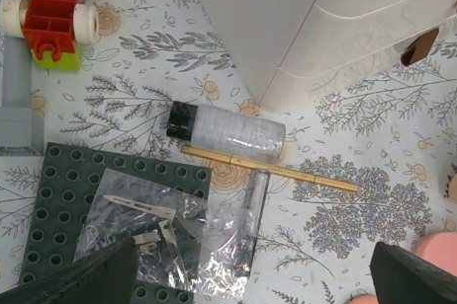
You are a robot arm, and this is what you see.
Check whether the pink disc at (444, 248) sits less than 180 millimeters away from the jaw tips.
No.
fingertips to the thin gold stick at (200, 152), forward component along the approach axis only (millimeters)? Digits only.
173
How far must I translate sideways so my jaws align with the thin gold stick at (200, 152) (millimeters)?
left: 46
